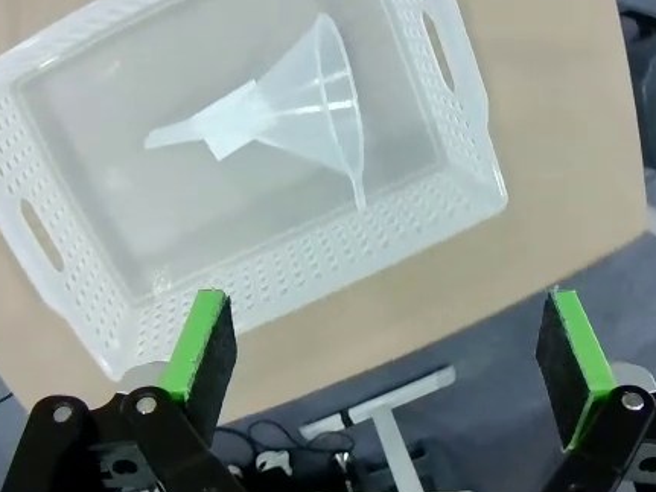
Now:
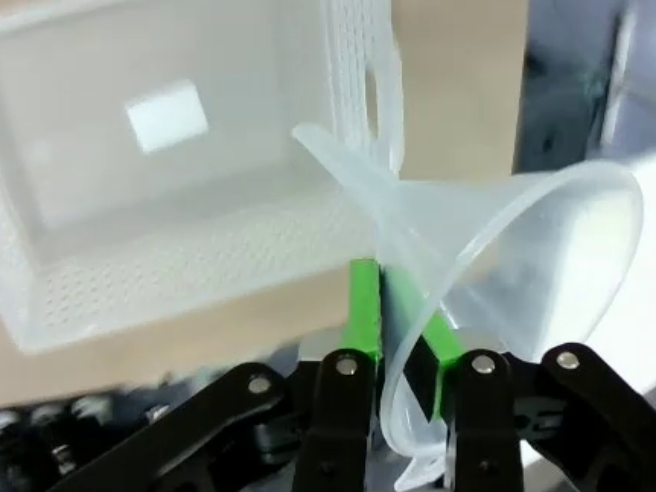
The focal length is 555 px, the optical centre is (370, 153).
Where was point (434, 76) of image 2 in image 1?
[515, 20]
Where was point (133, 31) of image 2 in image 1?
[177, 37]
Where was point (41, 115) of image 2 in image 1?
[106, 140]
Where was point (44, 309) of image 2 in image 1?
[139, 338]
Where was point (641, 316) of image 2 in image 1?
out of view
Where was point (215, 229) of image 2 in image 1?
[312, 230]
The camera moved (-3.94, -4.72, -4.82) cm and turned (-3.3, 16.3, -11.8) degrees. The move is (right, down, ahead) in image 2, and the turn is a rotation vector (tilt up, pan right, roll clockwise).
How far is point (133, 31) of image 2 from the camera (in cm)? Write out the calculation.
Match in image 1: (177, 37)
Lens distortion: too large to triangulate
Depth ≈ 33.9 cm
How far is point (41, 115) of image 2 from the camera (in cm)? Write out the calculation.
Match in image 1: (106, 140)
Lens distortion: too large to triangulate
Depth ≈ 33.1 cm
